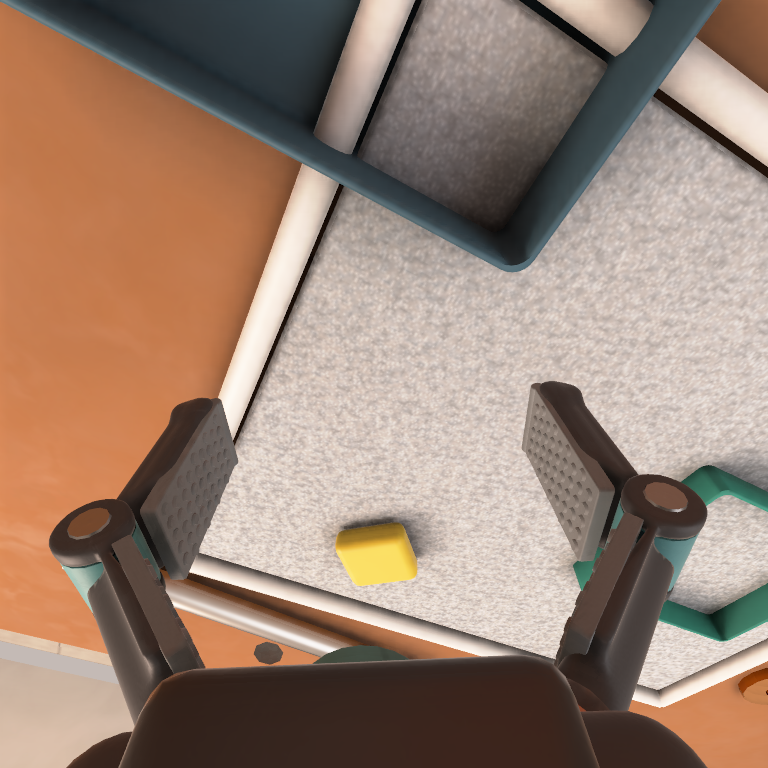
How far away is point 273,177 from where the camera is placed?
0.619 ft

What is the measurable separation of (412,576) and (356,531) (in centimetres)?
5.1

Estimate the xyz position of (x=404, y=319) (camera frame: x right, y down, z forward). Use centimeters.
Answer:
(1.0, -3.1, 21.4)

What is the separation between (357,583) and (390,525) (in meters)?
0.055

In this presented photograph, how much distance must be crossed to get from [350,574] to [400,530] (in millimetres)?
52

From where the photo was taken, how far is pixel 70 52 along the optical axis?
0.545 ft

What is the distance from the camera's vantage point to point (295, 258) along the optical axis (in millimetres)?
191

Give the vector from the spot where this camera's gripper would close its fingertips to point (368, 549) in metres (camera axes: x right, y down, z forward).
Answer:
(-0.008, 0.095, 0.153)

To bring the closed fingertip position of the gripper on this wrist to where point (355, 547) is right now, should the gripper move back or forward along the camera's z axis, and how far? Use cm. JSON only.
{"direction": "forward", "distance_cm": 15.5}

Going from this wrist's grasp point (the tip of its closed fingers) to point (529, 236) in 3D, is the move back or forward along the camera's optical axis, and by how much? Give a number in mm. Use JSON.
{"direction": "forward", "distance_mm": 24}

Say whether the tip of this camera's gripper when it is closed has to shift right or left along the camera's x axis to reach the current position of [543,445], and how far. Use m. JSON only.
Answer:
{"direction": "right", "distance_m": 0.046}

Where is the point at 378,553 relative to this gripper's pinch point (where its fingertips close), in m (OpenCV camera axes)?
(-0.002, 0.098, 0.155)

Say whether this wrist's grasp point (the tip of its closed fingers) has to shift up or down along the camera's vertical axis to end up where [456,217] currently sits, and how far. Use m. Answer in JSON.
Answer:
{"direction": "up", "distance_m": 0.079}

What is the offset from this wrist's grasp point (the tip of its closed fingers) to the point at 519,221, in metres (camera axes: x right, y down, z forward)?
(0.055, -0.077, 0.039)

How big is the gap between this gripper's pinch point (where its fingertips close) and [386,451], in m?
0.130

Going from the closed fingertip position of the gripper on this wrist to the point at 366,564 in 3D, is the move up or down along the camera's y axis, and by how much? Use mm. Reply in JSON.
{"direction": "down", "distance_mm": 108}

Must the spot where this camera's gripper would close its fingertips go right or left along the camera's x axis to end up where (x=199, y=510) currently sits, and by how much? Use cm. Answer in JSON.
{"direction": "left", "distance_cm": 4.6}

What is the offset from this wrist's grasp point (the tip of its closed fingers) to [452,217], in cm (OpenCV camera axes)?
(2.8, -7.8, 3.7)

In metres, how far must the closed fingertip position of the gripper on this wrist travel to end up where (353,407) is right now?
0.110

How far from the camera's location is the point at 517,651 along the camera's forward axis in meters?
0.397
